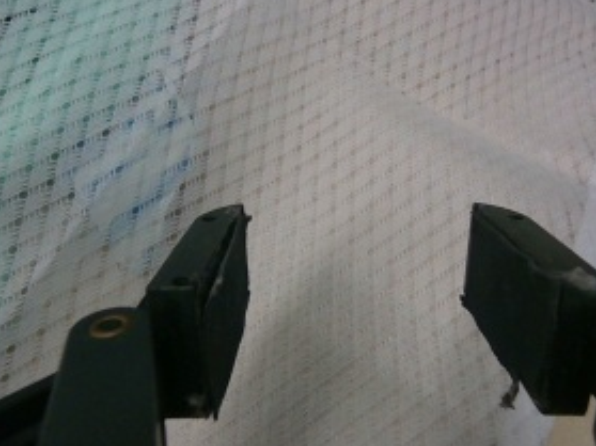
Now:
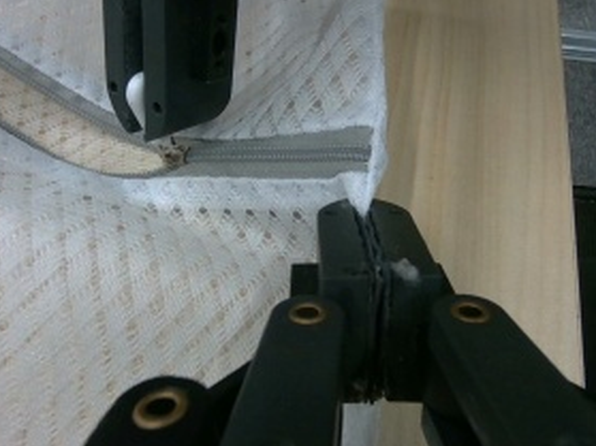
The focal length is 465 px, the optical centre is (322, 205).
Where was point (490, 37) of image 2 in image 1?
out of view
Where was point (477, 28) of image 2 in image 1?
out of view
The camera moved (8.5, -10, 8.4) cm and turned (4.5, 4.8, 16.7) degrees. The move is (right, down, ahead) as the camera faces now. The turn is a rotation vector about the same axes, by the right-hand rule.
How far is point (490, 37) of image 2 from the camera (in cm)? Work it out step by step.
Same point in image 1: out of view, so can't triangulate
Depth ≈ 16.5 cm
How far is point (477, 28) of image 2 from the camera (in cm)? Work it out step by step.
Same point in image 1: out of view, so can't triangulate
Depth ≈ 16.8 cm
